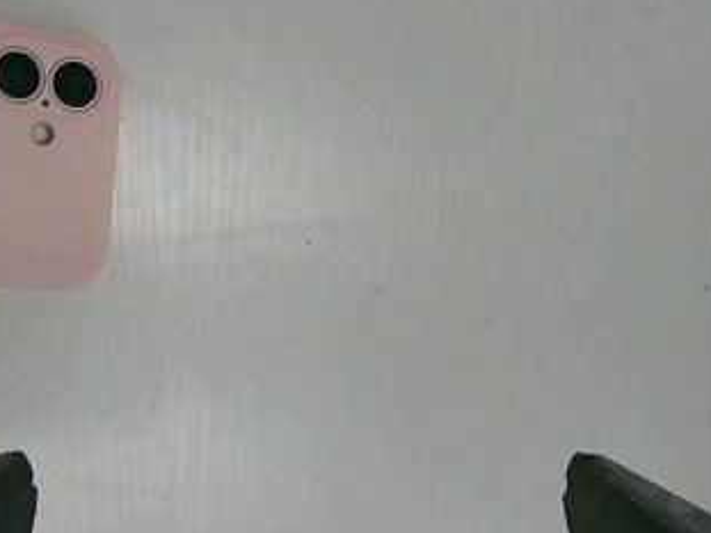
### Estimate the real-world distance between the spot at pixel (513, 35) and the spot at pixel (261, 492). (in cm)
20.7 centimeters

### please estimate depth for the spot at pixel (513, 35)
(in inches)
14.7 inches

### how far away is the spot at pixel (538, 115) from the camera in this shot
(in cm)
38.4 centimeters

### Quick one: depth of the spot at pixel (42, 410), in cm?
29.9 centimeters

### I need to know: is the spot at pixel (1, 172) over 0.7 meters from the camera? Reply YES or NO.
NO

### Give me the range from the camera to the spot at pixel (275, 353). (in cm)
34.0 centimeters

